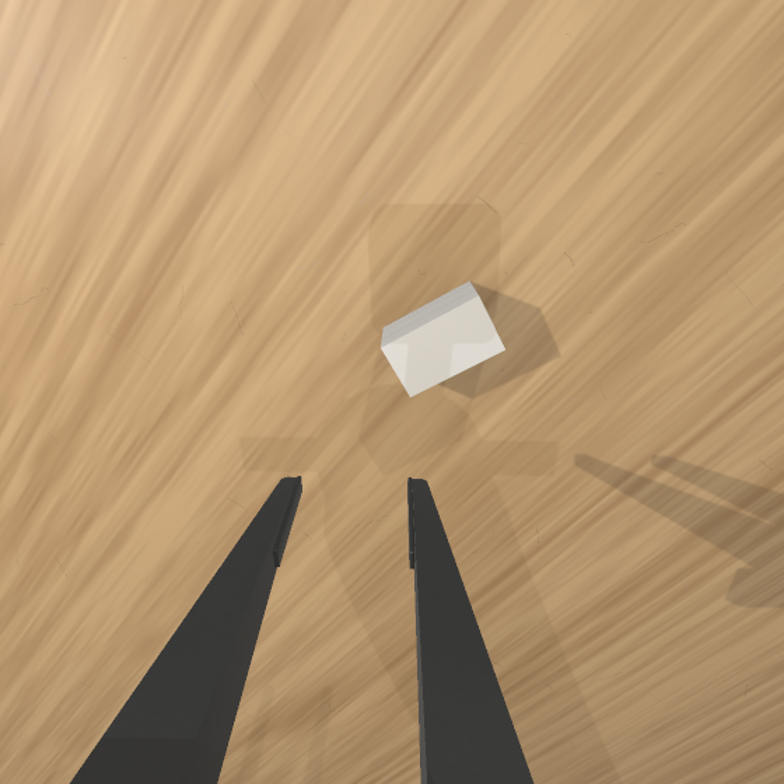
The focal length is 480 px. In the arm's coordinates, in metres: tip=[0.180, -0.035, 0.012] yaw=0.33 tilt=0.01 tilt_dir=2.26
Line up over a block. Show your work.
Block: pixel (440, 339)
Going straight down, the gripper lands at: (374, 356)
Offset right in the image ≈ 0.025 m
Offset up in the image ≈ 0.016 m
Image right, in the arm's axes = (cos(yaw), sin(yaw)) = (cos(0.33), sin(0.33)) = (0.946, 0.324)
Image up, in the arm's axes = (-sin(yaw), cos(yaw)) = (-0.324, 0.946)
Move = offset right * image right + offset up * image up = 0.025 * (0.946, 0.324) + 0.016 * (-0.324, 0.946) = (0.018, 0.023) m
Goal = tip + move = (0.180, -0.035) + (0.018, 0.023) = (0.198, -0.012) m
Distance to move = sqrt(0.018^2 + 0.023^2) = 0.029 m
Lined up before moving (within 0.02 m)? 0.029 >= 0.02, so no
